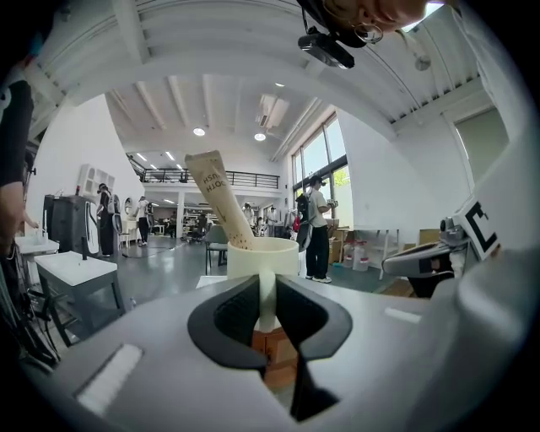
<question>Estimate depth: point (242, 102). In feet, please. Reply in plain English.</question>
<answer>The distance between the lens and point (242, 102) is 14.5 feet.</answer>
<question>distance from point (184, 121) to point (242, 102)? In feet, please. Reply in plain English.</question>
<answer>Measured point to point, point (184, 121) and point (242, 102) are 10.7 feet apart.</answer>
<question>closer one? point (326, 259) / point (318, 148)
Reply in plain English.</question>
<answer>Out of point (326, 259) and point (318, 148), closest to the camera is point (326, 259).</answer>
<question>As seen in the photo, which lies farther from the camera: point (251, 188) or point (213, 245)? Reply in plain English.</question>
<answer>Measured from the camera, the farther of point (251, 188) and point (213, 245) is point (251, 188).</answer>
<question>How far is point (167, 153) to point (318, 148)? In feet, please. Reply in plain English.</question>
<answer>Measured in 3D, the distance from point (167, 153) to point (318, 148) is 26.9 feet.</answer>
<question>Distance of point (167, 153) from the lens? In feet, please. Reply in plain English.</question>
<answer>Point (167, 153) lies at roughly 19.6 feet from the camera.</answer>
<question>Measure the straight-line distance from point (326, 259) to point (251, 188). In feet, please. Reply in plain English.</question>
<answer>The Euclidean distance from point (326, 259) to point (251, 188) measures 18.4 feet.</answer>
